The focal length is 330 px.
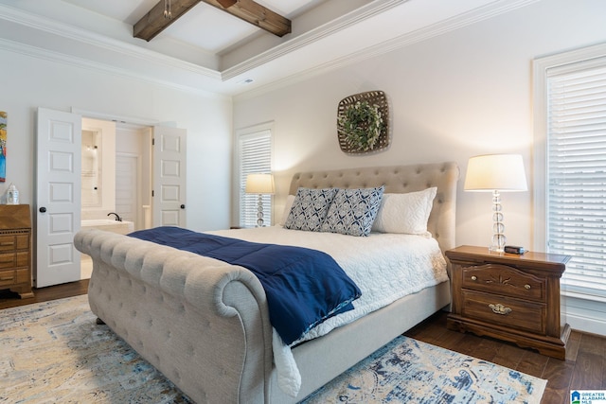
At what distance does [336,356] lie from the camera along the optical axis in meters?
1.70

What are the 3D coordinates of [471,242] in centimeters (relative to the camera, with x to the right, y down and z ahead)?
(155, 38, 302)

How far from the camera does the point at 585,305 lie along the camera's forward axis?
8.09ft

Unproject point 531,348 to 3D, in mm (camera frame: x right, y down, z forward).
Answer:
(1553, 997, 2219)

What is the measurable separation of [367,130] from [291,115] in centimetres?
140

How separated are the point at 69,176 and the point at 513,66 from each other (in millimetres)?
4870

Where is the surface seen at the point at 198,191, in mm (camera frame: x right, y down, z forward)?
(-1691, -168, 5281)

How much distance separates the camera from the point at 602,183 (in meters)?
2.37

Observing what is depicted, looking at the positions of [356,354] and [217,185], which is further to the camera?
[217,185]

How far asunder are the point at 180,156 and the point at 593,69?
4.76 m

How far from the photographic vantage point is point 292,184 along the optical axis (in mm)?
4410

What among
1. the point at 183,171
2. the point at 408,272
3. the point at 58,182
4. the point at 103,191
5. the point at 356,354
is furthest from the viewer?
the point at 103,191

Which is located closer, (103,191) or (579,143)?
(579,143)

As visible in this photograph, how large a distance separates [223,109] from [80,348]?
4.23 meters

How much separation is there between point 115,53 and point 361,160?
10.4 ft

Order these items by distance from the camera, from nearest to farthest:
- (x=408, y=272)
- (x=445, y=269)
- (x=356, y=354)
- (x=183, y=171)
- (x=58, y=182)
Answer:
(x=356, y=354) < (x=408, y=272) < (x=445, y=269) < (x=58, y=182) < (x=183, y=171)

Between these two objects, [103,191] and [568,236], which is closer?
[568,236]

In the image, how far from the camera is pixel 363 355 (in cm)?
190

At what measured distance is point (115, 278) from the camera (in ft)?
7.49

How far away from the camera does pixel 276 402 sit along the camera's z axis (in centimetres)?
140

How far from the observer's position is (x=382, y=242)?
2445 millimetres

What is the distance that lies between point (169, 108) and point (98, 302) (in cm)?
327

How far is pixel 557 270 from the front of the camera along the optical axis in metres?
2.09
